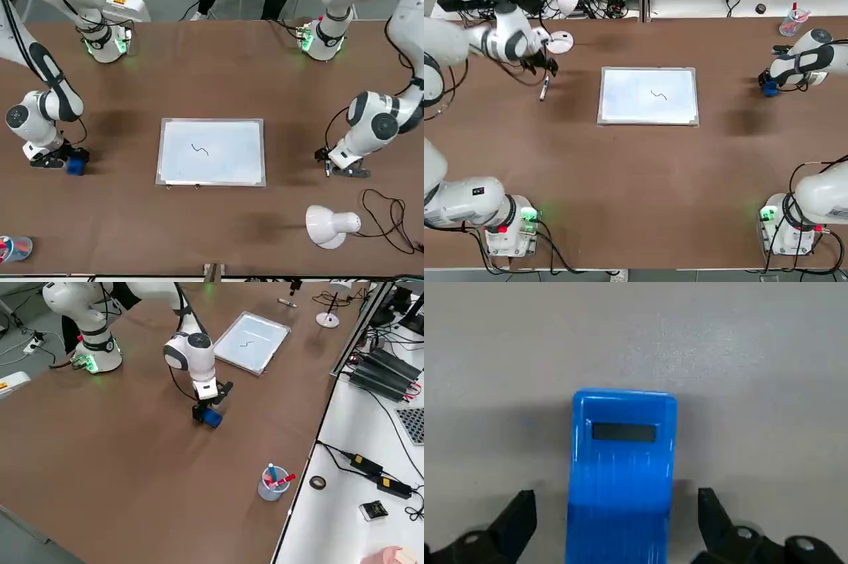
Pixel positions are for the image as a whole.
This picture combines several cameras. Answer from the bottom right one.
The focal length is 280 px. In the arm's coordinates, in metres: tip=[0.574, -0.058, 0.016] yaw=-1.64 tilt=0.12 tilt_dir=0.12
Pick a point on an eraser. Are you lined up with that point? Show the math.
Eraser: at (622, 478)
Spot straight below the gripper: (619, 490)
Offset right in the image ≈ 0.003 m
Offset up in the image ≈ 0.014 m
Image right, in the arm's axes = (cos(yaw), sin(yaw)) = (cos(-1.64), sin(-1.64)) = (-0.069, -0.998)
Image up, in the arm's axes = (-sin(yaw), cos(yaw)) = (0.998, -0.069)
Move = offset right × image right + offset up × image up = 0.003 × (-0.069, -0.998) + 0.014 × (0.998, -0.069) = (0.014, -0.004) m
New position = tip + move = (0.574, -0.058) + (0.014, -0.004) = (0.588, -0.062) m
Distance to move = √(0.014² + (-0.004)²) = 0.015 m
Lined up (within 0.02 m)? 0.015 < 0.02, so yes
